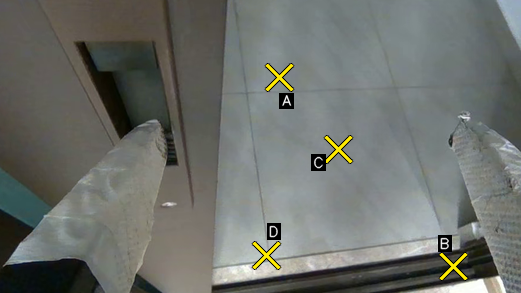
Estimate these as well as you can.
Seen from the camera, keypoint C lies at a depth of 1.3 m.
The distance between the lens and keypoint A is 1.4 m.
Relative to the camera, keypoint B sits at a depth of 1.2 m.
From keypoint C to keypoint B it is 0.5 m.
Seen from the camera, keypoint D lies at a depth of 1.1 m.
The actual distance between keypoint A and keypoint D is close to 0.6 m.
